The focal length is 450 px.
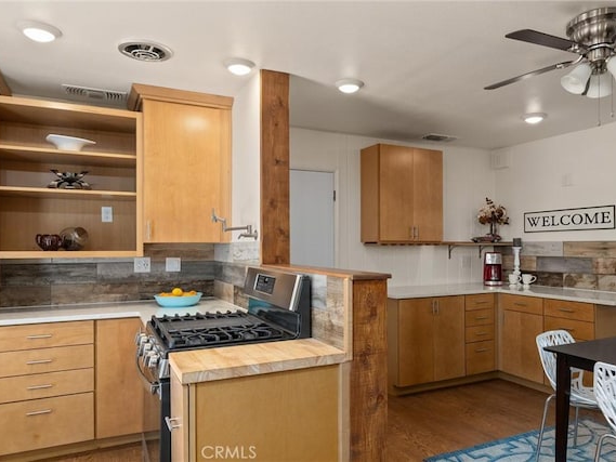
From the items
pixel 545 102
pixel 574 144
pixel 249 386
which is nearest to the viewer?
pixel 249 386

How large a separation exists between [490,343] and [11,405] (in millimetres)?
3754

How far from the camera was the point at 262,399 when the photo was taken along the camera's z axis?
1.68m

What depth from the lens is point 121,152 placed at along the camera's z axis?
3.39m

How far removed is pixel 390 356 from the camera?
12.4ft

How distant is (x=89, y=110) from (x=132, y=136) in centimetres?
52

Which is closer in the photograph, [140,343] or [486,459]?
[140,343]

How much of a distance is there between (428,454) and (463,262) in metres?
2.49

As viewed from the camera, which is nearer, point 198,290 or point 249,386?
point 249,386

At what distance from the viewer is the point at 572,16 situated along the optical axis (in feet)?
6.45

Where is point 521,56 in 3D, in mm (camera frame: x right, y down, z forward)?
(1167, -953, 2415)

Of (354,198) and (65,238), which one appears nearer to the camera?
(65,238)

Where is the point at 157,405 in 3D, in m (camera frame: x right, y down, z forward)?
(-0.62, 0.72, 1.85)

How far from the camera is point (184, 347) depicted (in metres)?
1.86

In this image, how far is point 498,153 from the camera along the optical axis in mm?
4862

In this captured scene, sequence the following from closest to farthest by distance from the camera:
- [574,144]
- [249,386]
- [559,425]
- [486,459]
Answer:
[249,386], [559,425], [486,459], [574,144]

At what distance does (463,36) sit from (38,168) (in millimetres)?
2854

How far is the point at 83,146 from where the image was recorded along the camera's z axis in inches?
124

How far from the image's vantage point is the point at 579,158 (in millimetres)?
4071

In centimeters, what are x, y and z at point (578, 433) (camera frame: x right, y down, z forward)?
(185, 138, 301)

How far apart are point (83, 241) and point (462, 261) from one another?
11.9 ft

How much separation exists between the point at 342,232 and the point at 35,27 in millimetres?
2791

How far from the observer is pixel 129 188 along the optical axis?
3.41 meters
